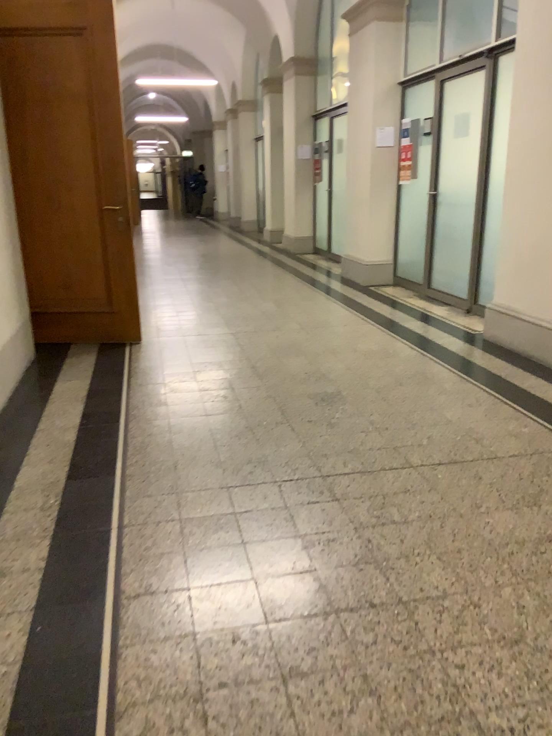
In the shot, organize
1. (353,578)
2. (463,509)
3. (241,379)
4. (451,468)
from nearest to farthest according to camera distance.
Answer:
(353,578) → (463,509) → (451,468) → (241,379)

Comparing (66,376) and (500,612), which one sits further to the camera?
(66,376)

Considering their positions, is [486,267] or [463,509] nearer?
[463,509]

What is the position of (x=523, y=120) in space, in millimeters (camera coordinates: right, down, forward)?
(1688, -1625, 4141)

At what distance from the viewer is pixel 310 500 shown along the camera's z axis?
2348 mm

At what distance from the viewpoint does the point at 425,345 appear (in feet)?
14.6

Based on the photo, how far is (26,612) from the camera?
1754mm

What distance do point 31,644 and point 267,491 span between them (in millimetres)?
1032

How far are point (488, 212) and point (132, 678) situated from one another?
3.97 metres

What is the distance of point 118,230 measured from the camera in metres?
4.48

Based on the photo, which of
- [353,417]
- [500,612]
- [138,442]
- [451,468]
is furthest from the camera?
[353,417]

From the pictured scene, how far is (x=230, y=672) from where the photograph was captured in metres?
1.52

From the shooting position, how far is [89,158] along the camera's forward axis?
4316 mm

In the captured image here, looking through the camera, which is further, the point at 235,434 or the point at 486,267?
the point at 486,267

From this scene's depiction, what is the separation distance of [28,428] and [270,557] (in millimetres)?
1682

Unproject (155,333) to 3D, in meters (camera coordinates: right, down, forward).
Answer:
(-0.94, -0.21, 4.79)

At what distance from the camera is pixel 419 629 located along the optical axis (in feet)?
5.46

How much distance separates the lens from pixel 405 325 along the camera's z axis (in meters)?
4.98

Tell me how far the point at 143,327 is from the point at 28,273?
96cm

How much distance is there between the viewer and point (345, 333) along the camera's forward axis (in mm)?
4797

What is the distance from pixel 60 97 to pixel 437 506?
3.73 metres

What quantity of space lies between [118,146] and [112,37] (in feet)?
2.32

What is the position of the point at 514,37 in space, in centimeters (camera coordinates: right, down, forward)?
(158, -213, 402)
